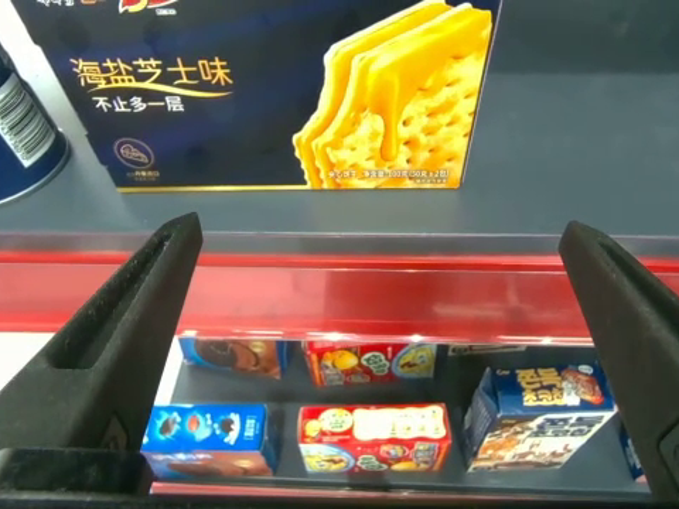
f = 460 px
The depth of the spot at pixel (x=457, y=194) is 21.1 centimeters.
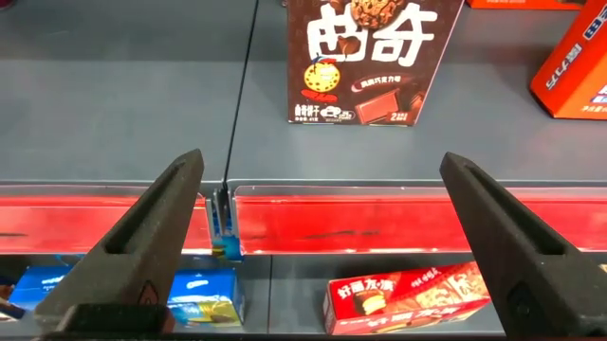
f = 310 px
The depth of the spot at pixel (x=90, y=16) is 32.8 centimeters.
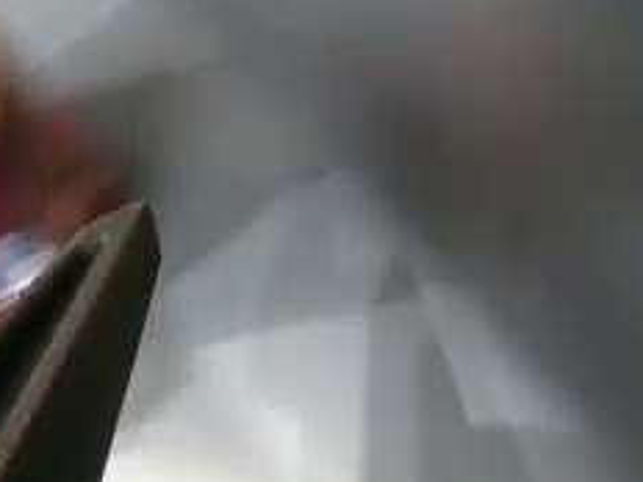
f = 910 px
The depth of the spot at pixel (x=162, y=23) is 25.4 centimeters.
